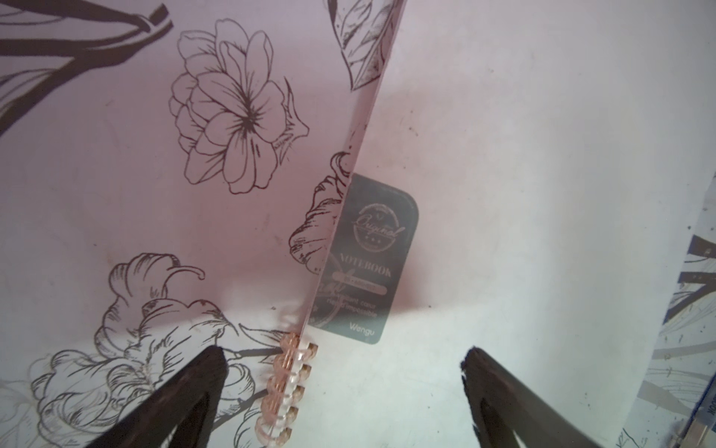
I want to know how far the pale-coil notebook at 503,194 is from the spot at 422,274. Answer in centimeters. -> 5.0
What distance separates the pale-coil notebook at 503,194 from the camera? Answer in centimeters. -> 11.3
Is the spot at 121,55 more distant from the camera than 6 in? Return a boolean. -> false
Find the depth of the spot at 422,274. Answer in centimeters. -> 11.3
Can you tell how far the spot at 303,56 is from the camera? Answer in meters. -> 0.105
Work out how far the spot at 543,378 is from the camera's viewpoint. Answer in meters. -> 0.126
